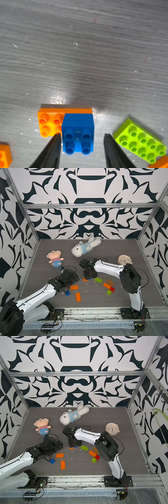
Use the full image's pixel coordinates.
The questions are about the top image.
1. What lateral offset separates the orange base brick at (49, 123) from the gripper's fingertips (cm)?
left 4.2
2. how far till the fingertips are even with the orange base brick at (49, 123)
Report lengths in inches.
0.6
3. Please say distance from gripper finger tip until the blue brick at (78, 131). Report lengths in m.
0.015
